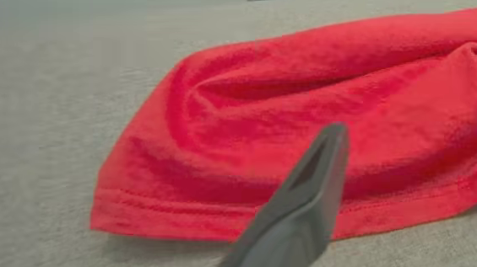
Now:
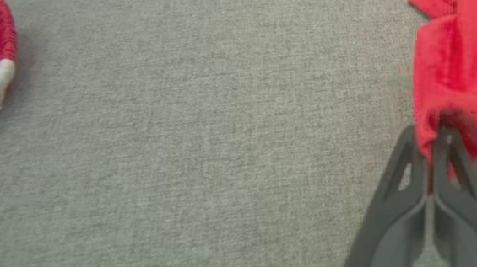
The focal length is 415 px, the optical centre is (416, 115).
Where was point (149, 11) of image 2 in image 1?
out of view
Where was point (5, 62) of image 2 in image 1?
out of view
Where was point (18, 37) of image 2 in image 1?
out of view
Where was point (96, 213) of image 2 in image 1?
out of view
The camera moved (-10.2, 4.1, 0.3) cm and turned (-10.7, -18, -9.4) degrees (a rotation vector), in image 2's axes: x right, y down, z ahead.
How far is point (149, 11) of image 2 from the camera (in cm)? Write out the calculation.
Same point in image 1: out of view, so can't triangulate
Depth by eye ≈ 20.0 cm
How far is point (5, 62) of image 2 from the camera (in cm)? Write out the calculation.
Same point in image 1: out of view, so can't triangulate
Depth by eye ≈ 15.9 cm
